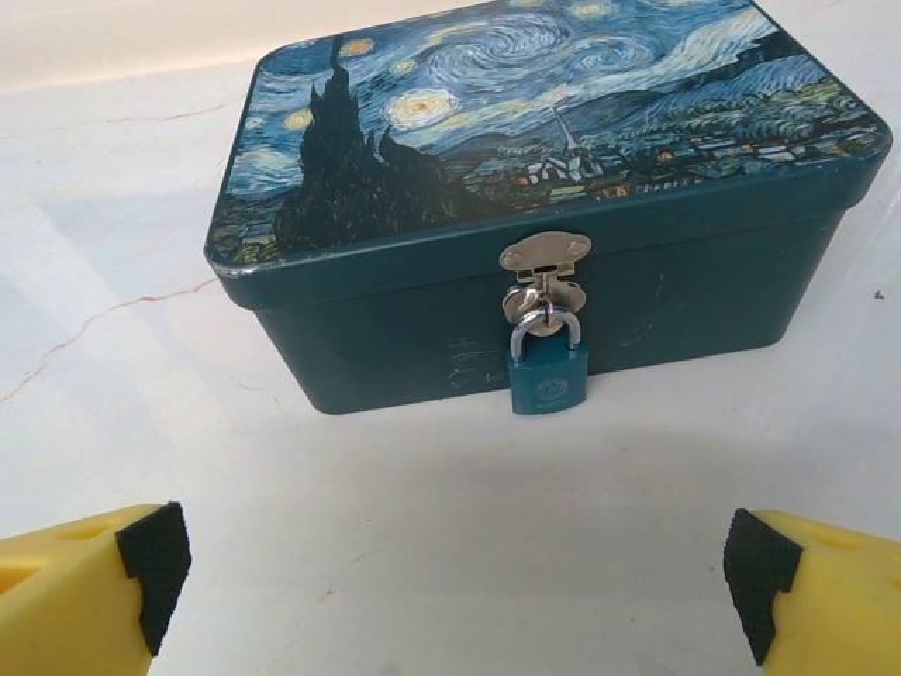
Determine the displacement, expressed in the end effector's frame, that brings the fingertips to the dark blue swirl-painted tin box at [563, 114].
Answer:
Right by 30 millimeters / up by 60 millimeters / forward by 95 millimeters
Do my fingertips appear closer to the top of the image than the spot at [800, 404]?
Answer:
No
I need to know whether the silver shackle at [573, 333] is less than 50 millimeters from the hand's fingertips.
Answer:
No
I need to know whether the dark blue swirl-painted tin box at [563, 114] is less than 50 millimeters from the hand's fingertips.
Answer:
No
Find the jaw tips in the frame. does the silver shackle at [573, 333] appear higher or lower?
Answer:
Higher
